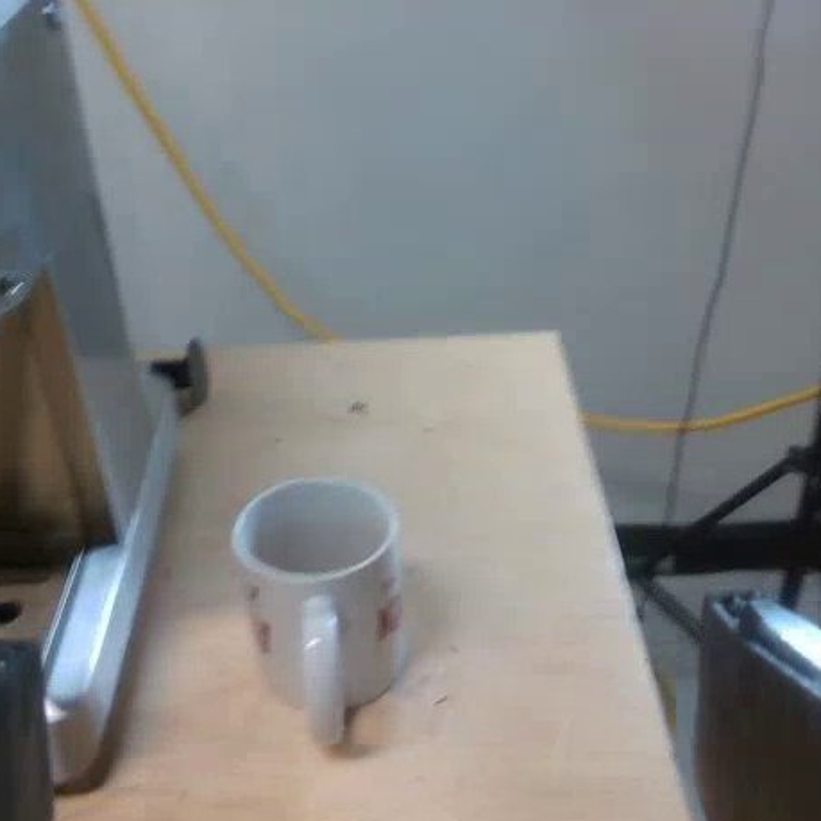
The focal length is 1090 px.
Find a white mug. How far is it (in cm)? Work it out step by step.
Position in the image: (315, 541)
Endpoints: (313, 479), (325, 743)
Size in the image = √((325 − 313)² + (743 − 479)²) = 264 px
Physical size ≈ 13.6 cm
Depth = focal length × physical size / size in the image = 1090 × 13.6 / 264 = 56.2 cm
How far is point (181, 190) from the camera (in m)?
1.333
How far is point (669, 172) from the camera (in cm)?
131.6
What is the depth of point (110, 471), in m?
0.596
